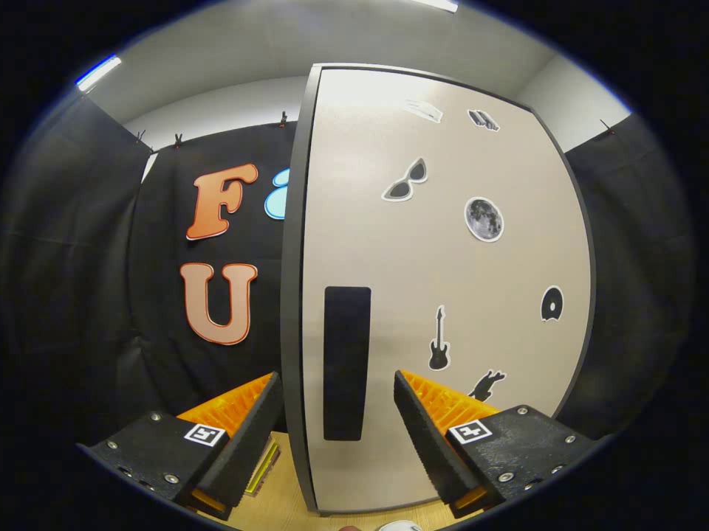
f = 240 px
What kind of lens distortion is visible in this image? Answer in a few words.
Wide-angle fisheye distortion
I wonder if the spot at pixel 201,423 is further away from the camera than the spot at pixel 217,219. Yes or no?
no
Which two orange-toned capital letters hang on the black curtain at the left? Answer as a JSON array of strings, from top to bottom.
["F", "U"]
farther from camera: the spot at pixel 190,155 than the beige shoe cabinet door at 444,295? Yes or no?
yes
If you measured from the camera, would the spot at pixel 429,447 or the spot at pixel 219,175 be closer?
the spot at pixel 429,447
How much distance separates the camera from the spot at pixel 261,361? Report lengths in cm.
approx. 74.9 centimeters
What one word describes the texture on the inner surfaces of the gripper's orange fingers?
Ridged
